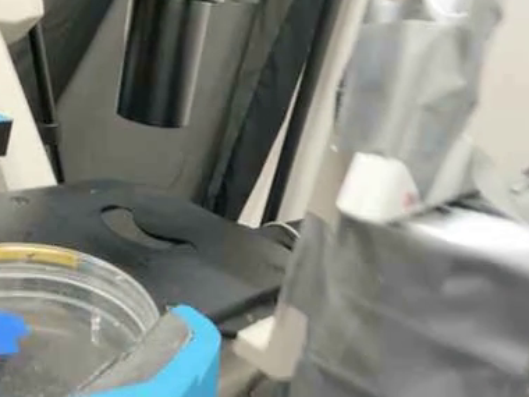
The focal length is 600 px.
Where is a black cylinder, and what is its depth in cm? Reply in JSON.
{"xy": [169, 25], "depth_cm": 34.2}
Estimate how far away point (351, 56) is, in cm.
25.6
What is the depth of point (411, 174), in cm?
24.4
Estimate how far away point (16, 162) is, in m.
0.470
